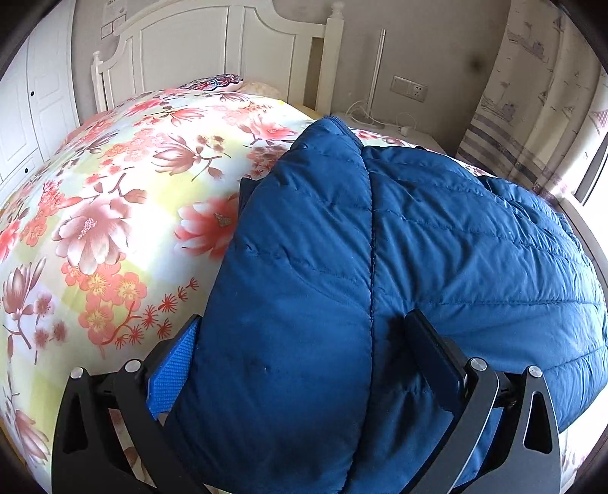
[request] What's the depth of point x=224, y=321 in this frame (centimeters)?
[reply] ~9.5 centimeters
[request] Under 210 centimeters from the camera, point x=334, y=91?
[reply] Yep
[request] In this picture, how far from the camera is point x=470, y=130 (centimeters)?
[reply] ~68.8 centimeters
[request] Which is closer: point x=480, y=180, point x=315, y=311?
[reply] Point x=315, y=311
